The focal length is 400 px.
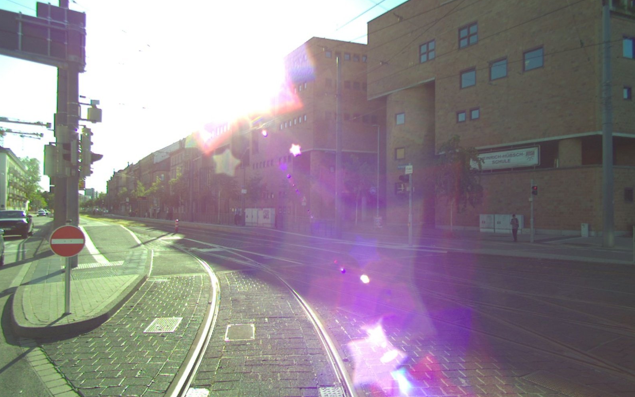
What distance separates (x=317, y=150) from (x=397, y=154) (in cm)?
1022

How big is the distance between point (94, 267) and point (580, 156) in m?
29.4

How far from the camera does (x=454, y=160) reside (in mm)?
27444

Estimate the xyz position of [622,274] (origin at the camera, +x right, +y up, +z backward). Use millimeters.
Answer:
(7176, -1733, -9648)

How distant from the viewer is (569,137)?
1081 inches

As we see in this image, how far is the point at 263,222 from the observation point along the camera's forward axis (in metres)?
28.4

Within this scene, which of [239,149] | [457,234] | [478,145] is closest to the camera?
[457,234]

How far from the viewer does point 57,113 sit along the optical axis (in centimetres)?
1452

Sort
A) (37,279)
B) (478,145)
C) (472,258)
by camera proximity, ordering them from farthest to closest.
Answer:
(478,145) > (472,258) > (37,279)

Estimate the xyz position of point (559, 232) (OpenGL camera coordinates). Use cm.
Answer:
(1635, -221, -2756)

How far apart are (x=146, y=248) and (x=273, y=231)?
1098 cm

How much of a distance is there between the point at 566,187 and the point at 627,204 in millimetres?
3714

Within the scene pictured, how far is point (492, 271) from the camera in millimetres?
9938

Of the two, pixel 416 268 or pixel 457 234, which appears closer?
pixel 416 268

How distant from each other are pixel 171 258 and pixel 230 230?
1494 cm

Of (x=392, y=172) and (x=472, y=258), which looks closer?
(x=472, y=258)

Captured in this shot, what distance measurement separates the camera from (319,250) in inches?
595

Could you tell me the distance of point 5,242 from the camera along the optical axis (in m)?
11.4

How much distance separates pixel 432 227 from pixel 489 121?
32.2ft

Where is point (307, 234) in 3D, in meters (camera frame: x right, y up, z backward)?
(-0.58, -2.08, -23.52)

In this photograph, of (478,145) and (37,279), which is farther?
(478,145)

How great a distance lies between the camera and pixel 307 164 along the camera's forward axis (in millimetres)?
50634

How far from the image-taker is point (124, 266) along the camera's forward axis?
390 inches
